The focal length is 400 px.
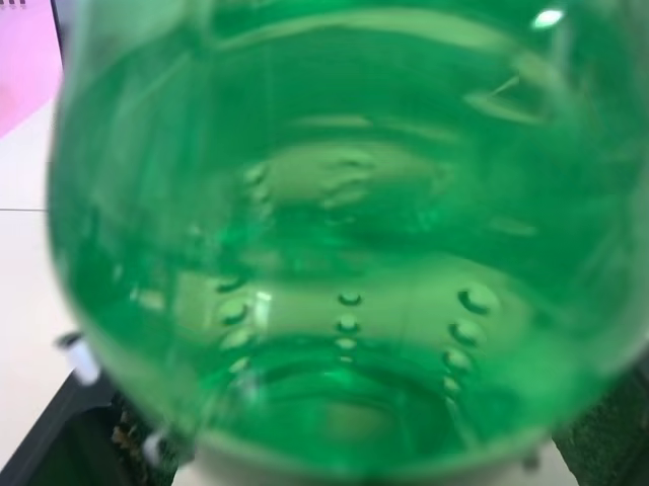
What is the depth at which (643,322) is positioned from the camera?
0.098 m

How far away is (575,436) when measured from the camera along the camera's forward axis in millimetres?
62

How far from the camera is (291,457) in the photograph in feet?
0.197

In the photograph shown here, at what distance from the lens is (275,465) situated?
58mm
